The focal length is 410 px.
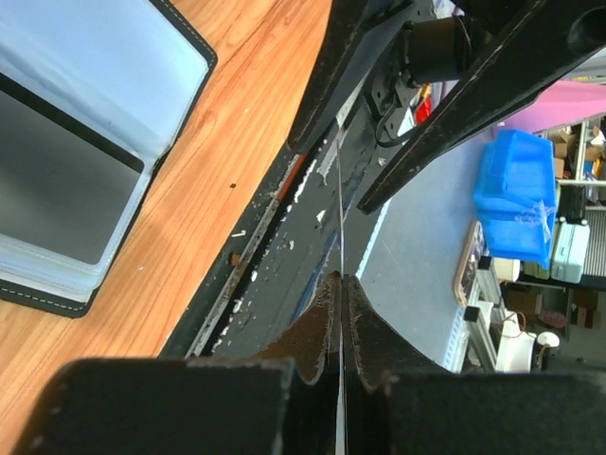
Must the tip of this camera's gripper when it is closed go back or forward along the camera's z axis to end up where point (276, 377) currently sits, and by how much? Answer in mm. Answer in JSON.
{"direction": "back", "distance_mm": 115}

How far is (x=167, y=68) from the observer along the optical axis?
0.21 metres

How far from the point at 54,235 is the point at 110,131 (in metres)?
0.05

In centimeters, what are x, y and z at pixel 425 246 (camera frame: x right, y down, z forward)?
(16.6, 2.6, 53.8)

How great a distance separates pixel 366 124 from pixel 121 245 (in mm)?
263

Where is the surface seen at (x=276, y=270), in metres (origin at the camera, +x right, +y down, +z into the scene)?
(-0.018, 0.032, 0.307)

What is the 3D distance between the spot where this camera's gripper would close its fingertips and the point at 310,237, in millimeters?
188

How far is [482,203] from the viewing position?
2.269ft

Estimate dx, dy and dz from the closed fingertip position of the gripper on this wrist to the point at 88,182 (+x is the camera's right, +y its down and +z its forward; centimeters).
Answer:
(-10.7, -3.9, 4.0)

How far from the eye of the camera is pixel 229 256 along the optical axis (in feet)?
0.90

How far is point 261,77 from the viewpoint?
0.28 m

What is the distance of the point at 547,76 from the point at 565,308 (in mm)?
4683

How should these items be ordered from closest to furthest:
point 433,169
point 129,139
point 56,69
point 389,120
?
1. point 56,69
2. point 129,139
3. point 389,120
4. point 433,169

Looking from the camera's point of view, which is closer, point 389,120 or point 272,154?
point 272,154

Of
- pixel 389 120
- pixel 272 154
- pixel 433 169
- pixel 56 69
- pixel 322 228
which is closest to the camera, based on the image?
pixel 56 69

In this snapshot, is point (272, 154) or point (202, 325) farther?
point (272, 154)

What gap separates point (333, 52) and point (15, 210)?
0.14 meters

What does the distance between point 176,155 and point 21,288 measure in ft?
0.32

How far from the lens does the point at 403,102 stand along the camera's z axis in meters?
0.43

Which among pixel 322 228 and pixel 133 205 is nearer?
pixel 133 205

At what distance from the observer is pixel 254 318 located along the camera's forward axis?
29.2 centimetres

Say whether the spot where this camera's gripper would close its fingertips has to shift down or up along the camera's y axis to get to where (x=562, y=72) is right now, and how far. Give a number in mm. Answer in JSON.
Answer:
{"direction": "up", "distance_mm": 55}

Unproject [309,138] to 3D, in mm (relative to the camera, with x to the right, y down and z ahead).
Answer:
(2, -28, 132)

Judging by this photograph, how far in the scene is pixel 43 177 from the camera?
17.5 cm

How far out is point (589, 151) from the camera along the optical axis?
406.9 centimetres

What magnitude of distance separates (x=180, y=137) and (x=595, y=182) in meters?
4.56

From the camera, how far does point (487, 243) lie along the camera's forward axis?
0.78m
